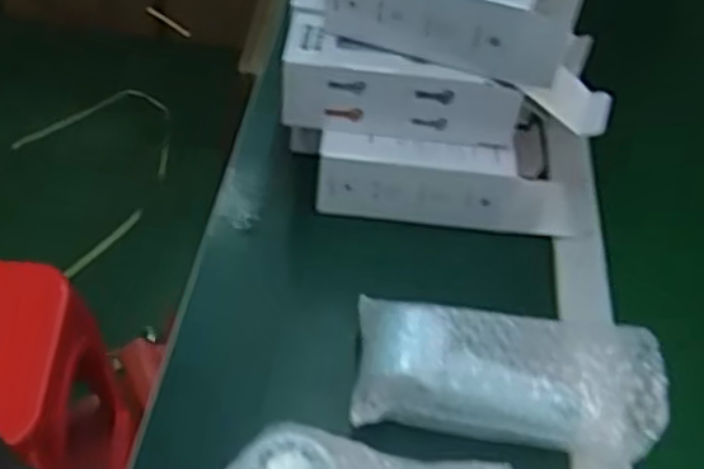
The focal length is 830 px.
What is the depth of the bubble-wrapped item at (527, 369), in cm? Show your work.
Edge pixels: (358, 363), (668, 398)
Real size ≈ 21.6 cm
Apparent size = sqrt((668 - 358)^2 + (398 - 363)^2) = 312 px
Distance = focal length * real size / apparent size = 830 * 21.6 / 312 = 57.5 cm
